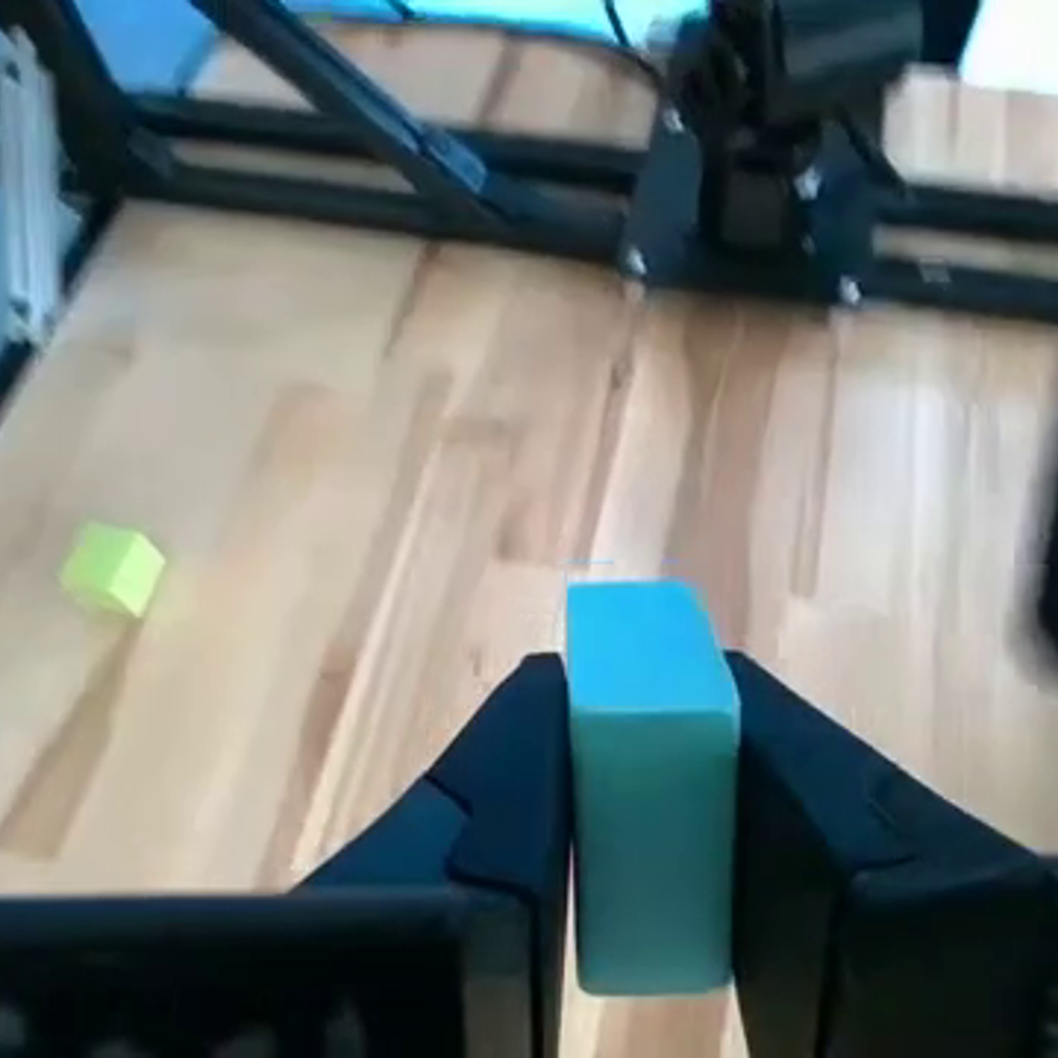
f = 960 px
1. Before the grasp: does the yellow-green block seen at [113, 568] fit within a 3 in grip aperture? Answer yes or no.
Yes.
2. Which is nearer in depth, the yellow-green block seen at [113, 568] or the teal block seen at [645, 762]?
The teal block.
